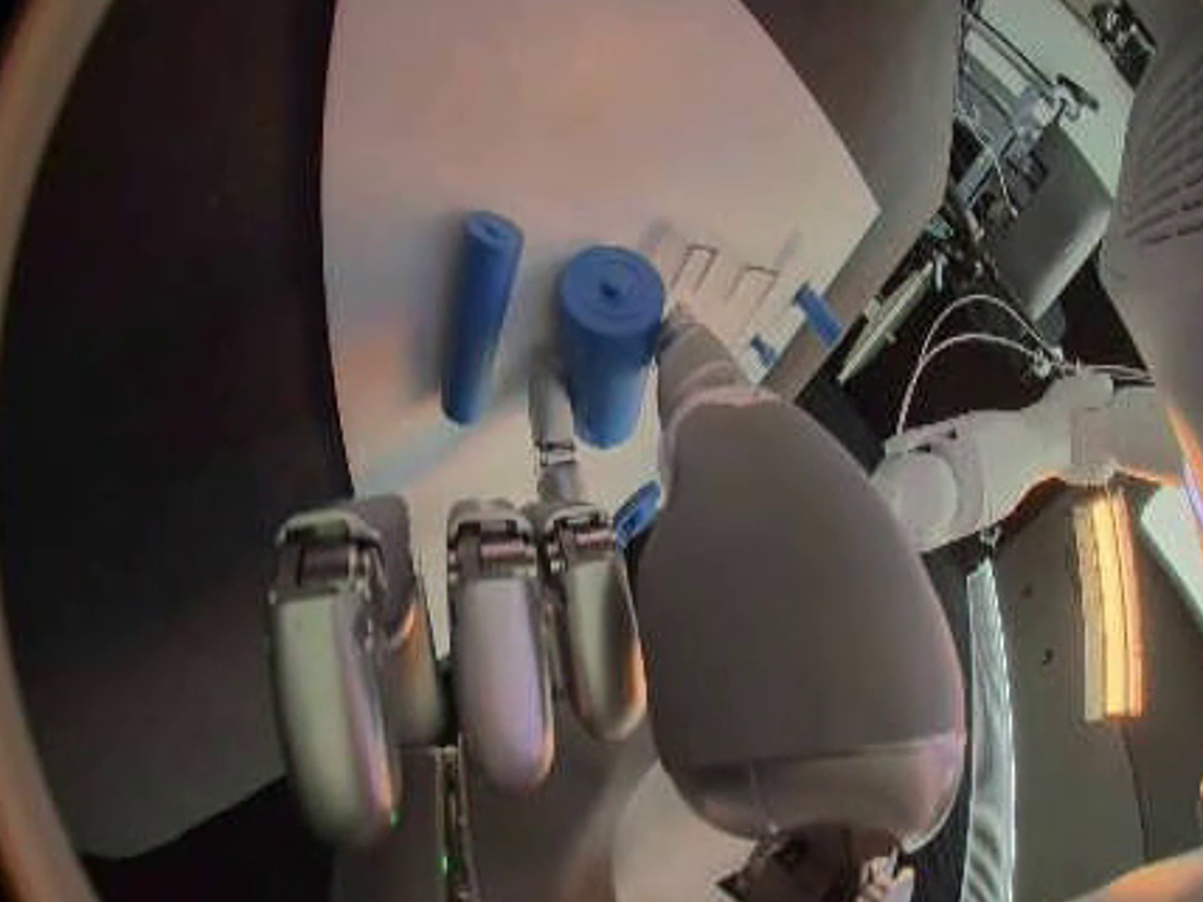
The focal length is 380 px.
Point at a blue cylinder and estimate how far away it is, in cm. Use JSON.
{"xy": [490, 259], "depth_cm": 7.5}
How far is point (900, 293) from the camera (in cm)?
144.0
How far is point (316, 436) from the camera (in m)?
0.085
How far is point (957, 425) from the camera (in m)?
0.340
